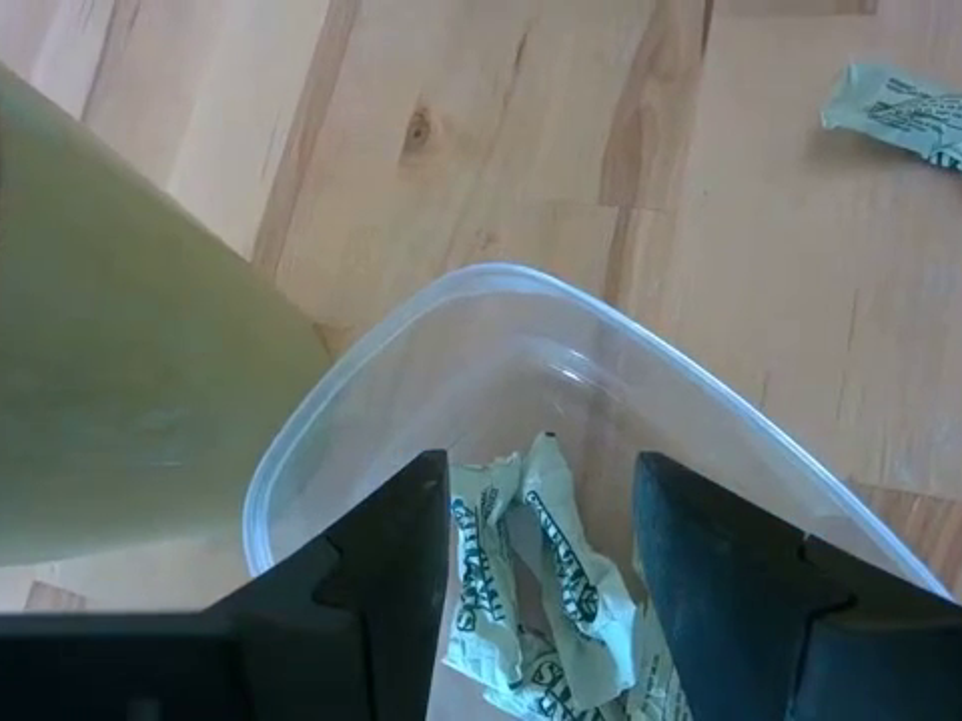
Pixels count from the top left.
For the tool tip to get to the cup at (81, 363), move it 7.1 cm to the left, 2.3 cm up and 0.5 cm back.
